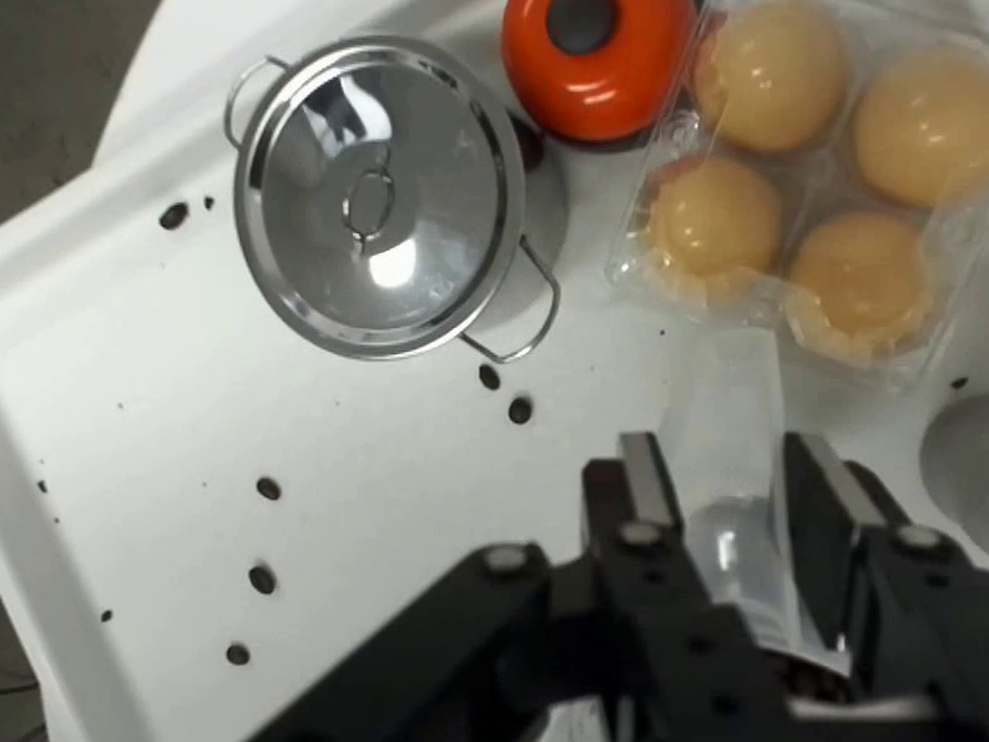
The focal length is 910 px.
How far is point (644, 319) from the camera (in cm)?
32.9
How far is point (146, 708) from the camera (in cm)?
42.0
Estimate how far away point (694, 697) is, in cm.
9.1
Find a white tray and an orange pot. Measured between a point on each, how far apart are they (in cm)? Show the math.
White tray: pixel (109, 375), depth ≈ 39.9 cm
Orange pot: pixel (596, 26), depth ≈ 28.4 cm
Gap in the image plane ≈ 23.2 cm
Depth gap = 39.9 − 28.4 = 11.5 cm
Distance = √(gap in the image plane² + depth gap²) = √(23.2² + 11.5²) = 25.9 cm
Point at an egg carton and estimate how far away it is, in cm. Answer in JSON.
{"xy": [891, 36], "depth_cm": 27.0}
